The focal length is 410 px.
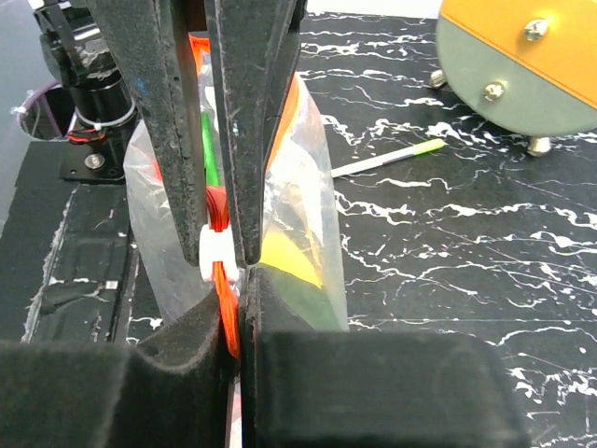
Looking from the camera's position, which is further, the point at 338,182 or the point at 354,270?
the point at 338,182

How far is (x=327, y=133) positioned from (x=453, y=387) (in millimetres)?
478

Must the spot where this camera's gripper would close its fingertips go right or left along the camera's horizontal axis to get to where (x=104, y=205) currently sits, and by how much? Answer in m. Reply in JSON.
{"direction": "left", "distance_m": 0.177}

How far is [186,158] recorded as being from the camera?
0.306 ft

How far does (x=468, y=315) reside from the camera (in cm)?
39.0

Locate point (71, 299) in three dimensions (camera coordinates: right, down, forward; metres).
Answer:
(-0.200, 0.066, 0.338)

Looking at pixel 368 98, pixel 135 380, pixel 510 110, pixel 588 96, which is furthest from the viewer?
pixel 368 98

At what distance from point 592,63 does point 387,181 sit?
0.219 meters

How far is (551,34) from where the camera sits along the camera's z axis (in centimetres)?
42.3

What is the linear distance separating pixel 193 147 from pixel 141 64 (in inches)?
0.83

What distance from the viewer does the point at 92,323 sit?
1.086 ft

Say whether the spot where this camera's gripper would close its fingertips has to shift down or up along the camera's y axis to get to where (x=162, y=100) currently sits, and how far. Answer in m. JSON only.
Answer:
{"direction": "up", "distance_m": 0.046}

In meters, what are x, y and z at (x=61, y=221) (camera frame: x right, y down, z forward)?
(-0.232, -0.002, 0.375)

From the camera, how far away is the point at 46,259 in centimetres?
35.2

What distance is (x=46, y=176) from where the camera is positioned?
0.401 meters

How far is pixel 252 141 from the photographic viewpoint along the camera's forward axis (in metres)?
0.092

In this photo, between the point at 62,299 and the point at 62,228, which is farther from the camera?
the point at 62,228

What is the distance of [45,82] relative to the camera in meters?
0.475

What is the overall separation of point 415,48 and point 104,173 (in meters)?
0.482

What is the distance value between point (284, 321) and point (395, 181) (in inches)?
15.78

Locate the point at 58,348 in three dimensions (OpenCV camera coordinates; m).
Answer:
(-0.020, 0.010, 0.031)

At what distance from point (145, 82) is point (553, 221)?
50.0 centimetres

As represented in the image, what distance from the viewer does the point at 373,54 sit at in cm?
59.8

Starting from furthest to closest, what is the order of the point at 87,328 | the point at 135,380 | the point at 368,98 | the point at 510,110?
the point at 368,98 > the point at 510,110 > the point at 87,328 > the point at 135,380

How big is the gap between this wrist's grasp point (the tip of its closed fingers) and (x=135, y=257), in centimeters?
26.0

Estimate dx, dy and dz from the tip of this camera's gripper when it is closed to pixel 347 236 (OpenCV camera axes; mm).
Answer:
(70, -6, 270)
